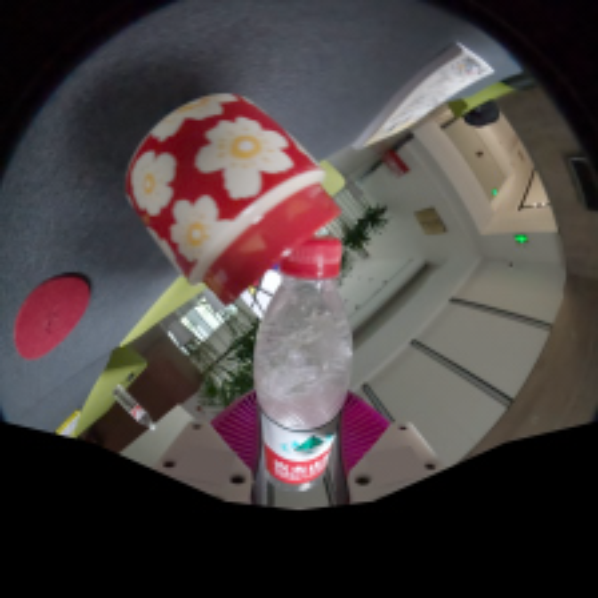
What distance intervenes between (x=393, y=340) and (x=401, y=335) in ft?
0.629

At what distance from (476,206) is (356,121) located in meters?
4.946

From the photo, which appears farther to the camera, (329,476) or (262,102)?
(329,476)

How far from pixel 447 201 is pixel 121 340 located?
5216 mm

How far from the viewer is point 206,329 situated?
15.985 ft

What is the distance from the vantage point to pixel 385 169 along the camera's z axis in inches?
180.40

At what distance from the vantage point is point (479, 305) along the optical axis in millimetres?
3145

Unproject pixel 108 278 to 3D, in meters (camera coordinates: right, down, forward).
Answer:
(-0.161, -0.016, 0.145)

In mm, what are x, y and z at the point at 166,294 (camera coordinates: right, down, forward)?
(-229, -6, 358)

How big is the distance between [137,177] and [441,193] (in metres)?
5.143

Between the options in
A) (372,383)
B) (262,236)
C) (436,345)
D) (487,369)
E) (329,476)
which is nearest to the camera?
(262,236)

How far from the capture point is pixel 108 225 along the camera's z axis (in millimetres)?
99

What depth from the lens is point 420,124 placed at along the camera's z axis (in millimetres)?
2946

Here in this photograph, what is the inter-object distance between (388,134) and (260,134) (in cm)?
44.5

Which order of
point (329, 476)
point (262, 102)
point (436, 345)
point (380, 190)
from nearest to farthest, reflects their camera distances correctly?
point (262, 102) < point (329, 476) < point (436, 345) < point (380, 190)

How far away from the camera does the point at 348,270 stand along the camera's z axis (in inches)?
275.37

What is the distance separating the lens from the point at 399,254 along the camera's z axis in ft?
22.059

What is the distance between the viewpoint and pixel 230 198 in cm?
6.8

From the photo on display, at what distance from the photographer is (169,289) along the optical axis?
0.351m

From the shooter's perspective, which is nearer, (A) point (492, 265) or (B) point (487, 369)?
(B) point (487, 369)

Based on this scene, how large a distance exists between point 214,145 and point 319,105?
0.154 metres

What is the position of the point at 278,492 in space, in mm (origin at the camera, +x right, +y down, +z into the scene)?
(-336, 3198, 2798)

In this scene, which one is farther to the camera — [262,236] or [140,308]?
[140,308]
